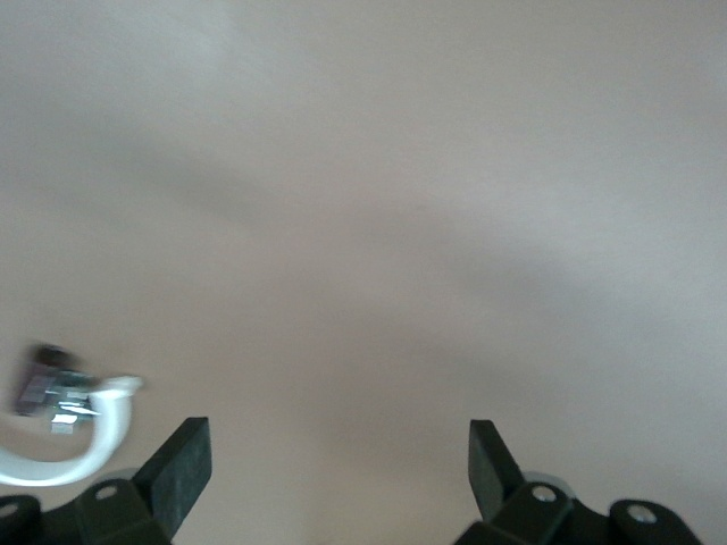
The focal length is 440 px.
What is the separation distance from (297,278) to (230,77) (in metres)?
0.17

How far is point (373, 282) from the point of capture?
0.39 m

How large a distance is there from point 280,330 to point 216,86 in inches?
8.25

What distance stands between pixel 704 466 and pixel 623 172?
0.34 metres

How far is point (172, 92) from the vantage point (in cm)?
33.7

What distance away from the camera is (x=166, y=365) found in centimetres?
40.7

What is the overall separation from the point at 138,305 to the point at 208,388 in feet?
0.33

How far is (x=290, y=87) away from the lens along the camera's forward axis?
1.117 ft

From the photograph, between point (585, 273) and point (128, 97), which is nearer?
point (128, 97)

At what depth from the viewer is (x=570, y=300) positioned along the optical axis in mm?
406

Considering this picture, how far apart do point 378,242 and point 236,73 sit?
174mm

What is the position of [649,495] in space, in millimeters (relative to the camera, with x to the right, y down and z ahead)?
(310, 240, 480)

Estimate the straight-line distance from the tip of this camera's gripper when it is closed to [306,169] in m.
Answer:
0.25

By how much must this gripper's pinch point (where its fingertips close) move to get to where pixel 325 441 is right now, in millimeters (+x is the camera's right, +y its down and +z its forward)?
(-31, 102, 276)

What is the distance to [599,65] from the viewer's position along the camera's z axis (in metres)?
0.35

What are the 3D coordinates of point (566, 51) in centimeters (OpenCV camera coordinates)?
(15.6, -17.7, 34.2)

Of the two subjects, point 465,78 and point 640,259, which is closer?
point 465,78

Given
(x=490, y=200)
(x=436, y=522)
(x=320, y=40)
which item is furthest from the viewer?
(x=436, y=522)

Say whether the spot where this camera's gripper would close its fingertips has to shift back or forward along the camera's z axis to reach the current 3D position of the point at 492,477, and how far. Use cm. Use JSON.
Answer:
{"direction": "back", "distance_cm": 4.5}

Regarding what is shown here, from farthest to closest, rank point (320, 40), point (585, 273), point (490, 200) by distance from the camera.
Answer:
point (585, 273) > point (490, 200) > point (320, 40)

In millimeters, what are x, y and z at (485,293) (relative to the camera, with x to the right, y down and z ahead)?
(108, 15, 400)

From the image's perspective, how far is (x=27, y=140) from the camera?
1.125ft

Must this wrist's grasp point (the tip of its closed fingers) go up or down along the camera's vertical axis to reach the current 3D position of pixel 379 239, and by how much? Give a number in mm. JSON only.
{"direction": "up", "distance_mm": 95}

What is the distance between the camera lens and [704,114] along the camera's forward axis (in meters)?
0.36

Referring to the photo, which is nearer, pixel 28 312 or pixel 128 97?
pixel 128 97

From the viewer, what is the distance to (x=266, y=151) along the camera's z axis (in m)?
0.35

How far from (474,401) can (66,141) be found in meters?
0.42
